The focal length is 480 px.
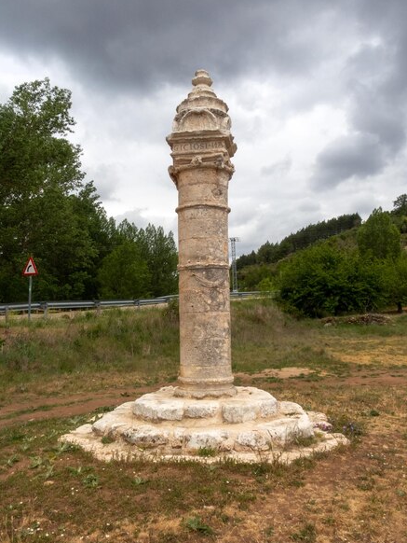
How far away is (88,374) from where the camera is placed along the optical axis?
14.0m

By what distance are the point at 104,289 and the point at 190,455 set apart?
87.3 feet

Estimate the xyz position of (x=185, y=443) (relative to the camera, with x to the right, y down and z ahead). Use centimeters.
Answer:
(-23, 220, 611)

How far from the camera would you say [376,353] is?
1754 cm

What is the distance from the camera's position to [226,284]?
758cm

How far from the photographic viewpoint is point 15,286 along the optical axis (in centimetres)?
2860

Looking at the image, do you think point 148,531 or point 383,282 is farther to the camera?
point 383,282

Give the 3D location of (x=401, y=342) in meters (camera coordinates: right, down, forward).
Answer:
(8.36, 3.00, 20.11)

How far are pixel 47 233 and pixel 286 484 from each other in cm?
2142

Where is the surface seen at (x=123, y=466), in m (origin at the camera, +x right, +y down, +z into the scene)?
(-0.95, 2.32, 5.68)

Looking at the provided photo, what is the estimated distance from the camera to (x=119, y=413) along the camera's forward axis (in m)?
7.36

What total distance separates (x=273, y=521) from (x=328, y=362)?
38.6 feet

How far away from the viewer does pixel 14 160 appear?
677 inches

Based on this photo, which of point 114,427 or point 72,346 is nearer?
point 114,427

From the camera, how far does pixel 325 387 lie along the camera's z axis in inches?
440

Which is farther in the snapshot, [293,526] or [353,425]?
[353,425]

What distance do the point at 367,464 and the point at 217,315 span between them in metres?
2.91

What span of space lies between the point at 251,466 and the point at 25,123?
17.8 metres

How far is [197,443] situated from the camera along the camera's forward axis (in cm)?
606

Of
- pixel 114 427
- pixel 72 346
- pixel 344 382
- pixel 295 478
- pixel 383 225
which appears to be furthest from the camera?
pixel 383 225

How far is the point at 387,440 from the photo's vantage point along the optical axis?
22.0ft

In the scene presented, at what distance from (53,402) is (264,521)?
303 inches

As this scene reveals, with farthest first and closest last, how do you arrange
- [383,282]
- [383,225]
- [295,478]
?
1. [383,225]
2. [383,282]
3. [295,478]
